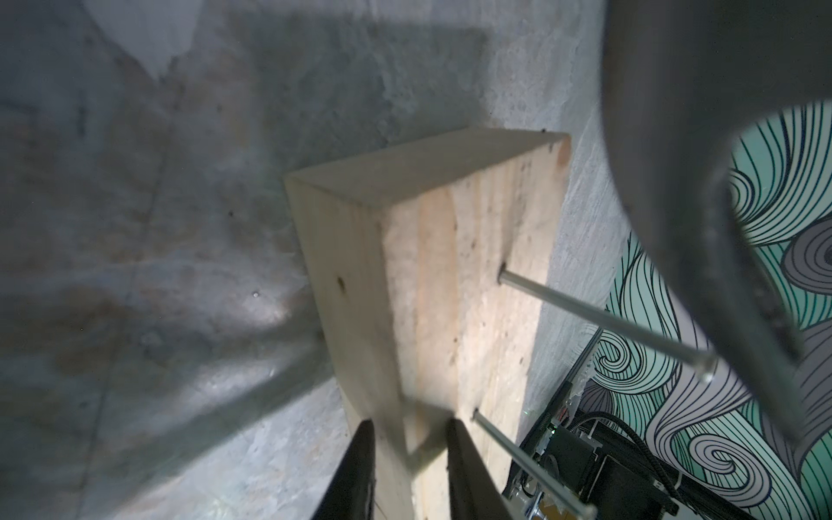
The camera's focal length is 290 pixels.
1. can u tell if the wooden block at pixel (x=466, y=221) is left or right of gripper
right
